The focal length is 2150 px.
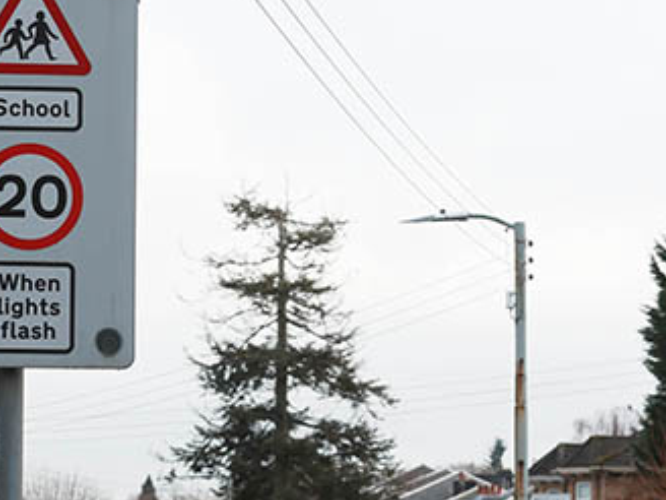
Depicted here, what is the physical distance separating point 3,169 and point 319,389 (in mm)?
72449

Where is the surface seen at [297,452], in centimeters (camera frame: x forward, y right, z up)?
(7712, -128, -727)

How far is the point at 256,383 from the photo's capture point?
257 ft

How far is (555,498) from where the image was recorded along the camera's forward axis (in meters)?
35.7

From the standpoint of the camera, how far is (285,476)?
76890 mm

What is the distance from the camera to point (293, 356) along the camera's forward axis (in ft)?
254

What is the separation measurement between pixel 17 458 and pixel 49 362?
0.29 meters

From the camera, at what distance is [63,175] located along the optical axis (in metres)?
6.17

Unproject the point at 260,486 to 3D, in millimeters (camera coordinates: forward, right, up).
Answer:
(77599, -2612, -8577)

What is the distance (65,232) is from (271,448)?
71318 millimetres

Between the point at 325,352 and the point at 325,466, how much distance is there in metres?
4.14

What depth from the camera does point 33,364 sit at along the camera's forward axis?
613cm

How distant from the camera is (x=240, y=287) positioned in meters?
78.5

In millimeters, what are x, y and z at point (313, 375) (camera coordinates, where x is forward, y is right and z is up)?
(77911, -701, -4536)

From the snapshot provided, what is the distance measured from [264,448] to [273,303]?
17.4 ft

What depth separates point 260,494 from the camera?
77.8m

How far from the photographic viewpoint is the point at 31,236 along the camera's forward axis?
241 inches

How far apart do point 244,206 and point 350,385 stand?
7712mm
